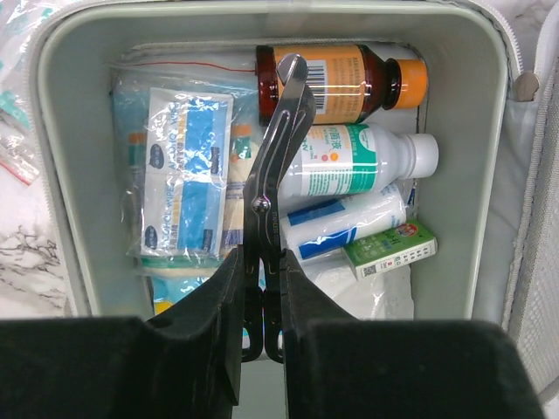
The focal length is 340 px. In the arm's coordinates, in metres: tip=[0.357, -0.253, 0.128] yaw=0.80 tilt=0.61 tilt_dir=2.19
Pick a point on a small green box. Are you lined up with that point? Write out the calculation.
Small green box: pixel (395, 248)
Going straight down, the gripper lands at: (267, 256)
Offset right in the picture ≈ 0.089 m
Offset up in the picture ≈ -0.025 m (measured parallel to the ground, though from here the point appears above the landing spot)
Picture right, in the arm's axes = (cos(yaw), sin(yaw)) = (cos(0.80), sin(0.80)) = (0.697, 0.717)
Picture up, in the arm's axes = (-sin(yaw), cos(yaw)) = (-0.717, 0.697)
Move = offset right · picture right + offset up · picture up = 0.089 · (0.697, 0.717) + (-0.025) · (-0.717, 0.697) = (0.080, 0.046) m
New position = tip + move = (0.357, -0.253) + (0.080, 0.046) = (0.437, -0.207) m
Length of the move = √(0.080² + 0.046²) = 0.092 m
Lined up (within 0.02 m)? 0.092 ≥ 0.02, so no
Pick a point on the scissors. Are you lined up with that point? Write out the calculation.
Scissors: pixel (292, 120)
Going straight down, the gripper lands at: (267, 256)
Offset right in the picture ≈ 0.009 m
Offset up in the picture ≈ 0.057 m
Picture right, in the arm's axes = (cos(yaw), sin(yaw)) = (cos(0.80), sin(0.80)) = (0.697, 0.717)
Picture up, in the arm's axes = (-sin(yaw), cos(yaw)) = (-0.717, 0.697)
Move = offset right · picture right + offset up · picture up = 0.009 · (0.697, 0.717) + 0.057 · (-0.717, 0.697) = (-0.035, 0.046) m
New position = tip + move = (0.357, -0.253) + (-0.035, 0.046) = (0.322, -0.207) m
Length of the move = √((-0.035)² + 0.046²) = 0.058 m
Lined up (within 0.02 m)? 0.058 ≥ 0.02, so no
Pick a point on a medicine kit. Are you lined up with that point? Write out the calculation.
Medicine kit: pixel (487, 200)
Going straight down, the gripper lands at: (267, 256)
Offset right in the picture ≈ 0.120 m
Offset up in the picture ≈ 0.015 m
Picture right, in the arm's axes = (cos(yaw), sin(yaw)) = (cos(0.80), sin(0.80)) = (0.697, 0.717)
Picture up, in the arm's axes = (-sin(yaw), cos(yaw)) = (-0.717, 0.697)
Move = offset right · picture right + offset up · picture up = 0.120 · (0.697, 0.717) + 0.015 · (-0.717, 0.697) = (0.073, 0.096) m
New position = tip + move = (0.357, -0.253) + (0.073, 0.096) = (0.430, -0.157) m
Length of the move = √(0.073² + 0.096²) = 0.121 m
Lined up (within 0.02 m)? 0.121 ≥ 0.02, so no
